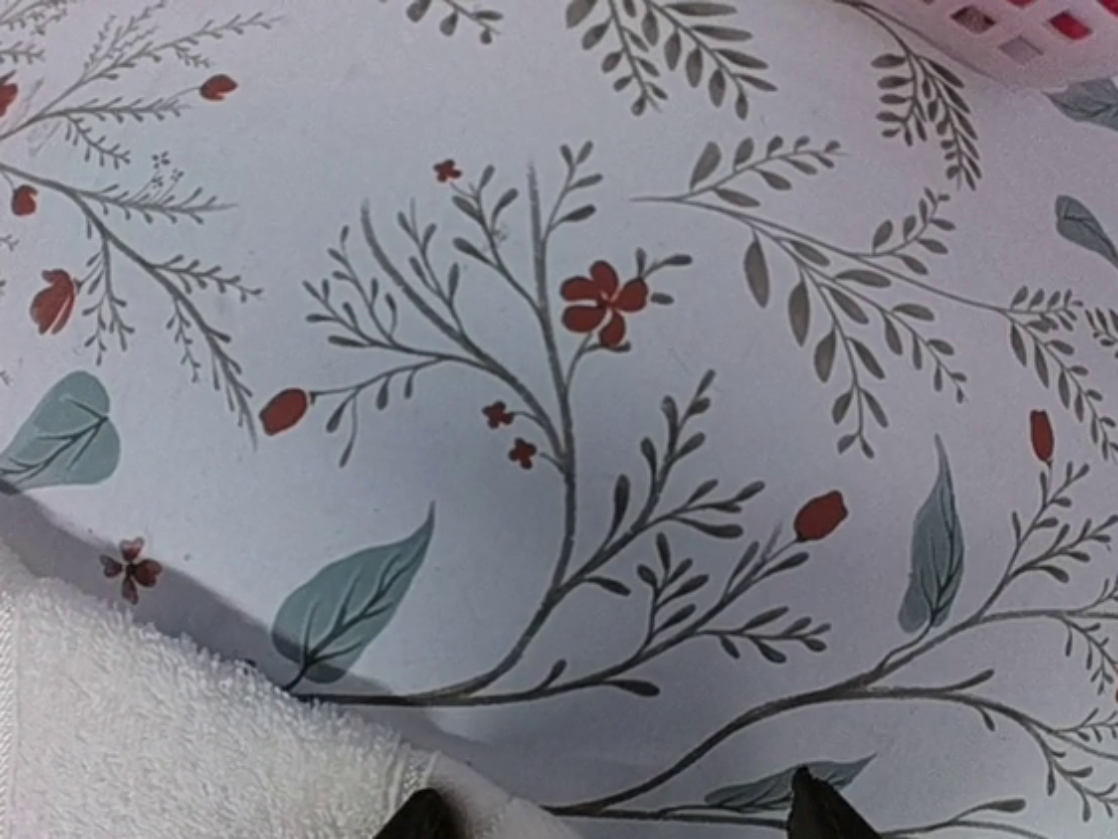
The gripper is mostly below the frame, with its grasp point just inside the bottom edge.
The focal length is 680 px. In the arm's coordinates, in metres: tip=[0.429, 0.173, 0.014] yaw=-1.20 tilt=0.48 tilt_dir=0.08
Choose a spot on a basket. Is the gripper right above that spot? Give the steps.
Basket: pixel (1045, 44)
Spot straight below the gripper: (616, 801)
Offset right in the picture ≈ 0.073 m
Offset up in the picture ≈ 0.123 m
Picture right, in the arm's axes = (cos(yaw), sin(yaw)) = (cos(-1.20), sin(-1.20)) = (0.362, -0.932)
Picture up, in the arm's axes = (-sin(yaw), cos(yaw)) = (0.932, 0.362)
Move = offset right × picture right + offset up × picture up = 0.073 × (0.362, -0.932) + 0.123 × (0.932, 0.362) = (0.141, -0.024) m
New position = tip + move = (0.429, 0.173) + (0.141, -0.024) = (0.570, 0.149) m
Distance to move = √(0.141² + (-0.024)²) = 0.143 m
Lined up (within 0.02 m)? 0.143 ≥ 0.02, so no
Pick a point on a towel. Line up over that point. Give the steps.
Towel: pixel (170, 806)
Spot straight below the gripper: (616, 801)
Offset right in the picture ≈ -0.072 m
Offset up in the picture ≈ 0.001 m
Picture right, in the arm's axes = (cos(yaw), sin(yaw)) = (cos(-1.20), sin(-1.20)) = (0.362, -0.932)
Picture up, in the arm's axes = (-sin(yaw), cos(yaw)) = (0.932, 0.362)
Move = offset right × picture right + offset up × picture up = -0.072 × (0.362, -0.932) + 0.001 × (0.932, 0.362) = (-0.025, 0.067) m
New position = tip + move = (0.429, 0.173) + (-0.025, 0.067) = (0.404, 0.240) m
Distance to move = √((-0.025)² + 0.067²) = 0.072 m
Lined up before the move (within 0.02 m)? 0.072 ≥ 0.02, so no
